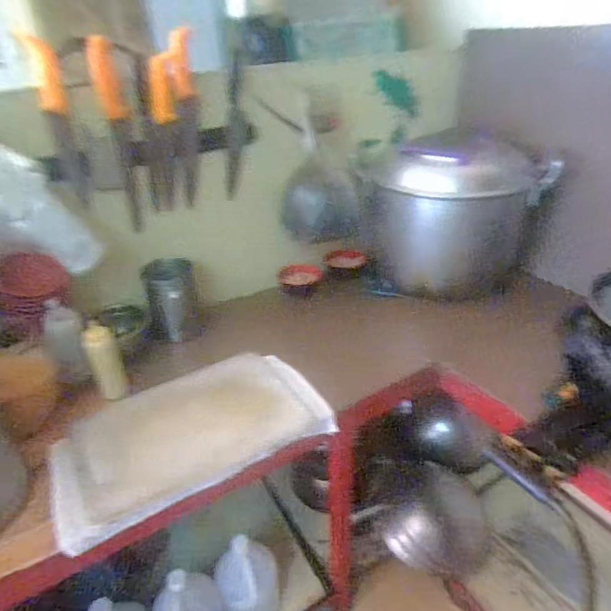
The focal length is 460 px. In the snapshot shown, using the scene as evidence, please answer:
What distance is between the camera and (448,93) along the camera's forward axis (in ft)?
4.07

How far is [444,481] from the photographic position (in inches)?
55.10

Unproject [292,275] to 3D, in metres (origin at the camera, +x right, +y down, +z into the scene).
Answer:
(-0.036, -0.079, 1.225)

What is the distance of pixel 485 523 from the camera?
1.35m

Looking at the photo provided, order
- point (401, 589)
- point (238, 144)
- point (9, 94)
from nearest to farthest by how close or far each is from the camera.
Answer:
point (9, 94)
point (238, 144)
point (401, 589)

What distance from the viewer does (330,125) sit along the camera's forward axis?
1.13 metres

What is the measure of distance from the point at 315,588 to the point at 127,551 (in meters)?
0.58

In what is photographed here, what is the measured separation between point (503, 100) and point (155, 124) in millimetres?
862

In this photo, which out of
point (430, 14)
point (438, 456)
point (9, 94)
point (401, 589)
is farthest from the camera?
point (438, 456)

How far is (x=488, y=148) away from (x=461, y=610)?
119.5 centimetres

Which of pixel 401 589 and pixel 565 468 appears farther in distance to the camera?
pixel 401 589

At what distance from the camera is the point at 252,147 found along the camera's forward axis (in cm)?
105.1

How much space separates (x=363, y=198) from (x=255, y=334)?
0.45 metres

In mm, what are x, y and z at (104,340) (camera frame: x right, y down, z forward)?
(-381, 67, 874)

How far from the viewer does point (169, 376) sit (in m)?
1.04

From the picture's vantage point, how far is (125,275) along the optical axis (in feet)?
3.30

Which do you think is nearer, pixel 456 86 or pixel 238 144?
pixel 238 144

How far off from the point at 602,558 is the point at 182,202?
4.433ft

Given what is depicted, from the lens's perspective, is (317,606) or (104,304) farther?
(317,606)

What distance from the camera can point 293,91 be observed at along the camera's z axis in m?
1.05

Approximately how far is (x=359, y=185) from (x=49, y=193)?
705 mm

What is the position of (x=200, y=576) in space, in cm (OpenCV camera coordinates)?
(-23.6, 60.8, 103.1)

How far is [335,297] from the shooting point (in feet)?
4.21
